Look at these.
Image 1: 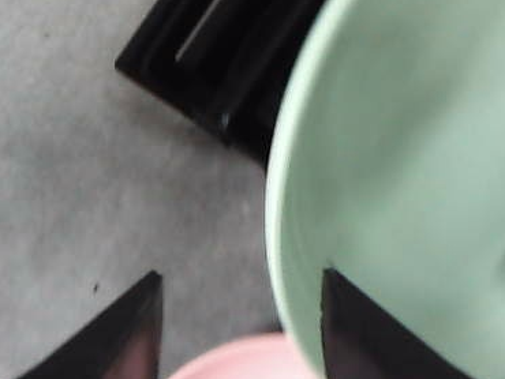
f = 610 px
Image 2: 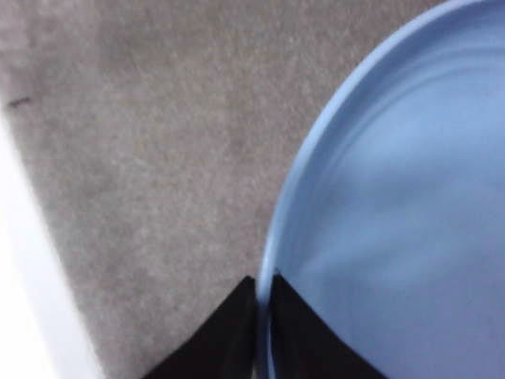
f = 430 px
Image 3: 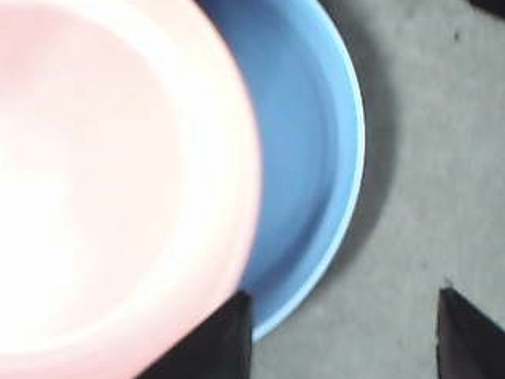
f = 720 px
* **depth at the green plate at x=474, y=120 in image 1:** 221 mm.
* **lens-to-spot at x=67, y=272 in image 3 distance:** 299 mm.
